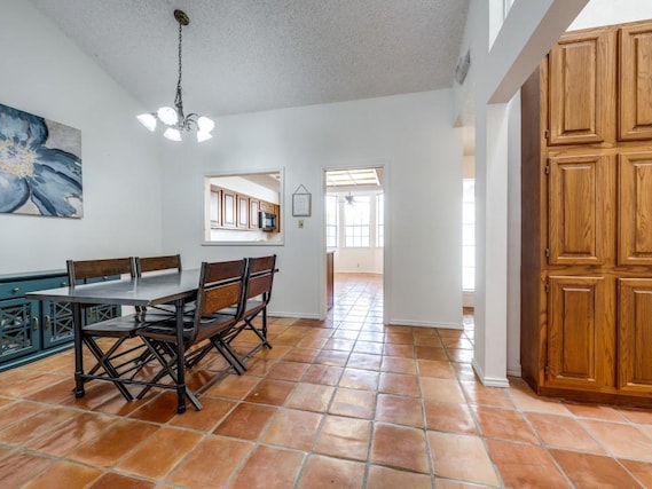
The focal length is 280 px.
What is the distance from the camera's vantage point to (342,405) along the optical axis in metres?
1.69

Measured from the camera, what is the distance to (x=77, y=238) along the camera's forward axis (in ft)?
10.6

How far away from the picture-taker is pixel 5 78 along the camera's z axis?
8.64 ft

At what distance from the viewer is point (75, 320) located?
1.81 metres

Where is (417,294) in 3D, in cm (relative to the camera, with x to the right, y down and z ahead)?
(111, 60, 326)

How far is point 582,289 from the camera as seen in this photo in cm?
164

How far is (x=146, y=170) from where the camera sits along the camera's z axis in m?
3.96

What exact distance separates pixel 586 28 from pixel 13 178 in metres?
4.71

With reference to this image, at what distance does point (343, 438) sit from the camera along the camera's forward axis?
142 centimetres

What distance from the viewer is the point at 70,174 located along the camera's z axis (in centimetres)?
311

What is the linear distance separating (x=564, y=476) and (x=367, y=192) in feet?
24.1

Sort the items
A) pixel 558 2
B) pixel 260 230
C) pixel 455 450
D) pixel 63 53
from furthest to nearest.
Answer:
pixel 260 230 → pixel 63 53 → pixel 455 450 → pixel 558 2

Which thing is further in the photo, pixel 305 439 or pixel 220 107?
pixel 220 107

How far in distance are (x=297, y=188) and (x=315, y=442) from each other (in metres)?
2.86

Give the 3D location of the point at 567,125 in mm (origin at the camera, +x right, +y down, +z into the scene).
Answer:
(1515, -745, 1645)

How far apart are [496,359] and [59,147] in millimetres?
4506

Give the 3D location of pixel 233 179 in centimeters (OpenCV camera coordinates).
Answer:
(-181, -130, 556)

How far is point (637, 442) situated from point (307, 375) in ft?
6.14

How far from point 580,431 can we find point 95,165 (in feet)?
16.1

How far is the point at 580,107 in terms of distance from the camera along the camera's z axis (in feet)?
5.34

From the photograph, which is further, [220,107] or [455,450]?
[220,107]

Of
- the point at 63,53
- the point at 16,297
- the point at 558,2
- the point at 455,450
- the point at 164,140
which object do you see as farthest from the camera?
the point at 164,140

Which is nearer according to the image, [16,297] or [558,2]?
[558,2]
